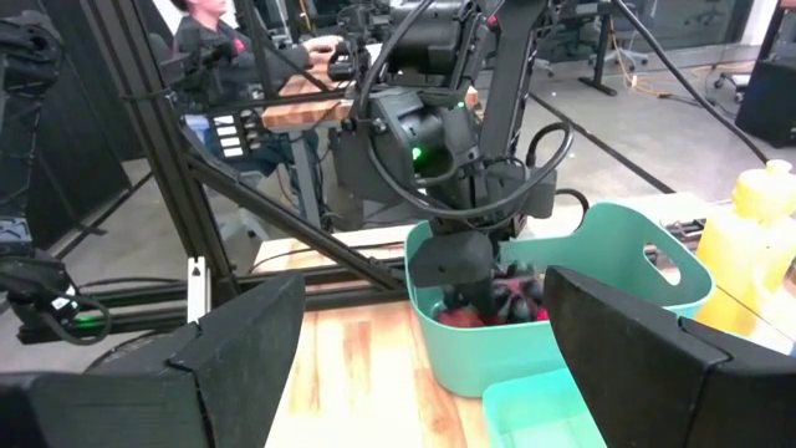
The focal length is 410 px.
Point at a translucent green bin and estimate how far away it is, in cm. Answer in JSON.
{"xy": [479, 356], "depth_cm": 35.3}
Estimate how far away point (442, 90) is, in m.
0.294
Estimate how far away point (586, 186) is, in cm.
239.2
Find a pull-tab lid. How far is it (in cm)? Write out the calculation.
Position in the image: (764, 193)
Edges: (764, 169), (764, 219)
Size in pixels = 219 - 169 = 50 px
Physical size ~ 4.6 cm
Distance = focal length * physical size / size in pixels = 410 * 4.6 / 50 = 37.7 cm
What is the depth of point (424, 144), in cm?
28.7
